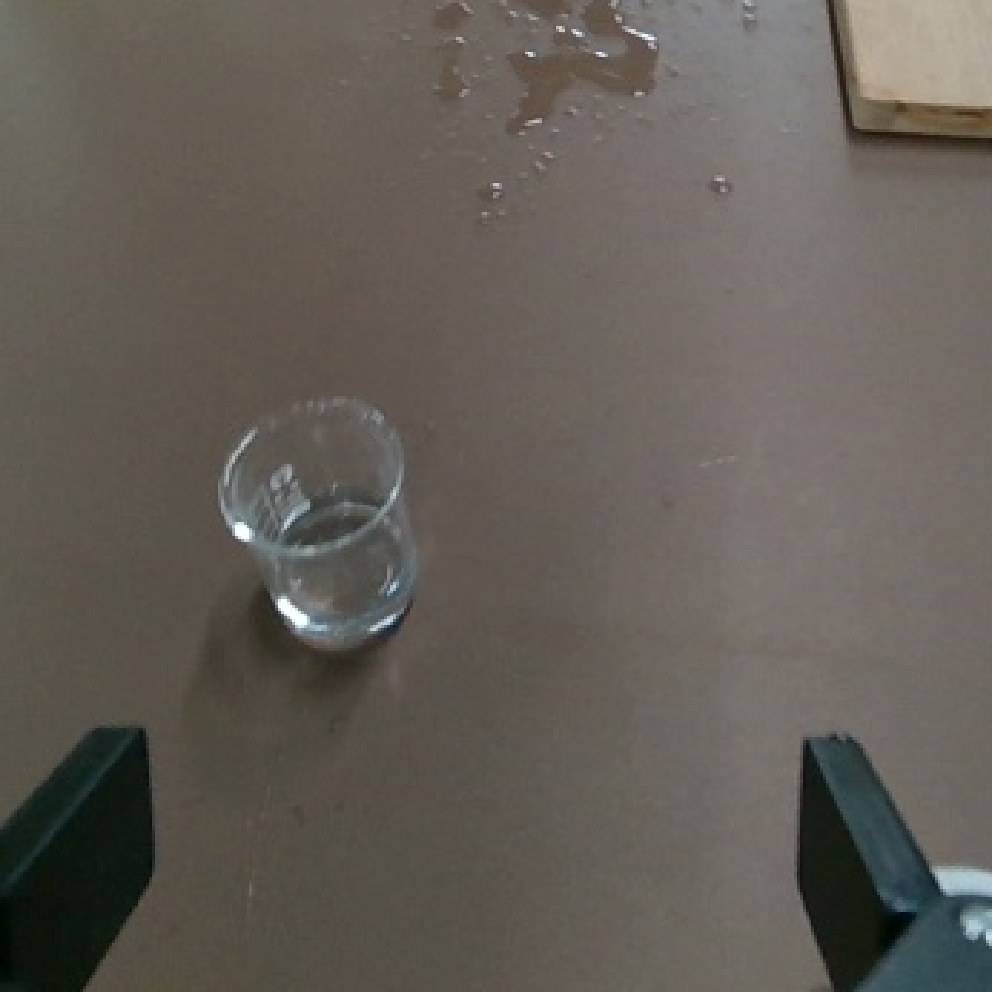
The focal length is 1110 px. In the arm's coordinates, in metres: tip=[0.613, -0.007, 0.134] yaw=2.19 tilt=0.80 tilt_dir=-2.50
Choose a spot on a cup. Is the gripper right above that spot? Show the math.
Cup: at (311, 480)
Where the gripper would land: (527, 953)
Error right in the image: about -0.070 m
Error up in the image: about 0.137 m
Image right, in the arm's axes = (cos(yaw), sin(yaw)) = (cos(2.19), sin(2.19)) = (-0.580, 0.814)
Image up, in the arm's axes = (-sin(yaw), cos(yaw)) = (-0.814, -0.580)
Move = error right * image right + error up * image up = -0.070 * (-0.580, 0.814) + 0.137 * (-0.814, -0.580) = (-0.071, -0.136) m
Goal = tip + move = (0.613, -0.007) + (-0.071, -0.136) = (0.542, -0.143) m
Distance to move = sqrt((-0.071)^2 + (-0.136)^2) = 0.153 m
Lined up (within 0.02 m)? 0.153 >= 0.02, so no
